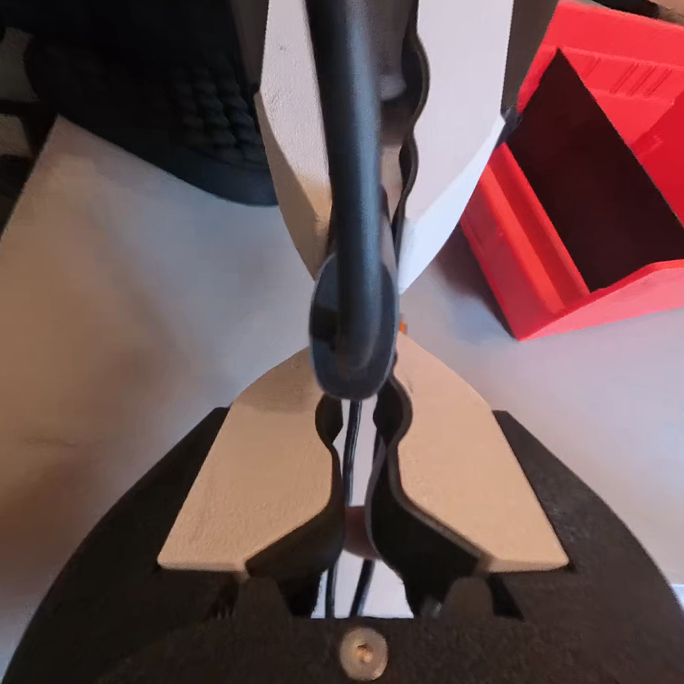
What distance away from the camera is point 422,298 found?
10.78 inches

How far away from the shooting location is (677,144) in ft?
1.281

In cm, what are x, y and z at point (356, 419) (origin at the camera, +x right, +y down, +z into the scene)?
(0.9, 4.3, 21.4)

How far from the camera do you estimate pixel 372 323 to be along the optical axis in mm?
69

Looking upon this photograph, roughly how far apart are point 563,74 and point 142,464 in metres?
0.379

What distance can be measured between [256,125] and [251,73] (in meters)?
0.176

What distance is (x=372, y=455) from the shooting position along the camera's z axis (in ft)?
0.704

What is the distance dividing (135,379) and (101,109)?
16.9 cm

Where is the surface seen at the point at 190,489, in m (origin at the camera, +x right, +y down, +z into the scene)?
(-0.028, 0.028, 0.075)

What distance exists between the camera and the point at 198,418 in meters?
0.204

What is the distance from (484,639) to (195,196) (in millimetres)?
275

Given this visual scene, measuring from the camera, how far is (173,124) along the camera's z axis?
26.2 cm

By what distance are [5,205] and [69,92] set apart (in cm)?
7.7

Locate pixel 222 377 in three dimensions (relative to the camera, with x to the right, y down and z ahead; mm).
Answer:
(-62, 20, 216)

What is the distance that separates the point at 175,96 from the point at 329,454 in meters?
0.277

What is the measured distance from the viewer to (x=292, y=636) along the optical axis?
0.160 feet

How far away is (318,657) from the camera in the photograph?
0.153 feet

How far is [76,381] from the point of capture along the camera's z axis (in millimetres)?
199
